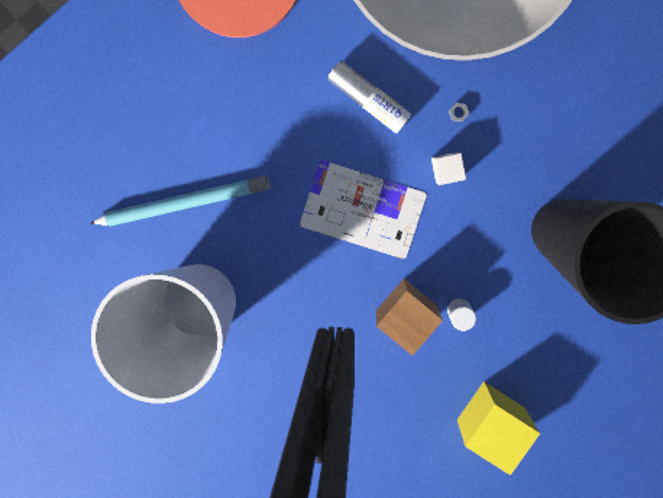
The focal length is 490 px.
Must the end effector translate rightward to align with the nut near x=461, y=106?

Yes

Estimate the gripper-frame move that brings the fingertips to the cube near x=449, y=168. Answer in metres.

0.06 m right, 0.03 m up, 0.24 m forward

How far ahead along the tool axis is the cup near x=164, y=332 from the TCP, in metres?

0.24 m

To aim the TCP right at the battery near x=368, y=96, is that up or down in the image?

Up

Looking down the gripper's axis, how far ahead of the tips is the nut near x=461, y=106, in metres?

0.25 m

